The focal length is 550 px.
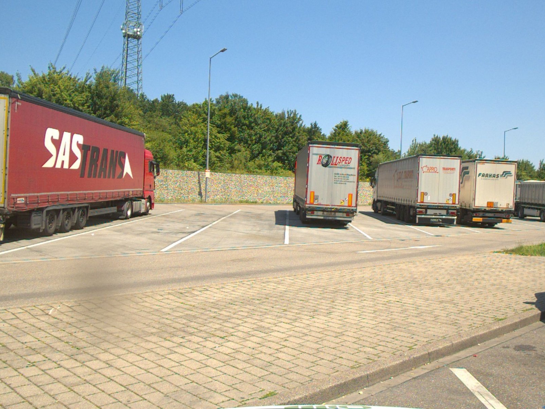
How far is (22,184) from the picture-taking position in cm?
1574

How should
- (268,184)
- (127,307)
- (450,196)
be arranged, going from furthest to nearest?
(268,184) > (450,196) > (127,307)

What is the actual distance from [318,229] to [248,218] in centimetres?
640

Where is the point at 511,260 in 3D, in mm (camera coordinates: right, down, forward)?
(5770, 1294, 13056)

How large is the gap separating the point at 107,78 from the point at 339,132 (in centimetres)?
3245

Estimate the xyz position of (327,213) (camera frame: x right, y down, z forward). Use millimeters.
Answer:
(2696, 434, 26871)

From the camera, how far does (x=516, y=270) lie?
11.5 metres

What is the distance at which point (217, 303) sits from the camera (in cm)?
725

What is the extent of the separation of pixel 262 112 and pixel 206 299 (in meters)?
53.0

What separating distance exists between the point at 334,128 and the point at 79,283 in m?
62.9

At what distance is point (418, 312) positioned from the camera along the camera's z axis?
7.07 meters

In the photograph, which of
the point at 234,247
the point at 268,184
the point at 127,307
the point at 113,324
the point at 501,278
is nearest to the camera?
the point at 113,324

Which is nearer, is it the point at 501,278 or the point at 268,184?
the point at 501,278

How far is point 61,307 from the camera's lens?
22.1 ft

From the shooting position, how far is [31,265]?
12169 millimetres

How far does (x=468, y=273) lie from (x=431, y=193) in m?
21.8

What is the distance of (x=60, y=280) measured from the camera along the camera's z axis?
999 centimetres

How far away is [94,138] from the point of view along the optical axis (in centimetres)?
2117

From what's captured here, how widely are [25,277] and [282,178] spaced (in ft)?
151

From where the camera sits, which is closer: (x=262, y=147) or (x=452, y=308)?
(x=452, y=308)

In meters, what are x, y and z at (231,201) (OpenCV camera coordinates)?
(-3.77, -0.29, 50.56)

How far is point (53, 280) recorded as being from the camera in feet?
32.4
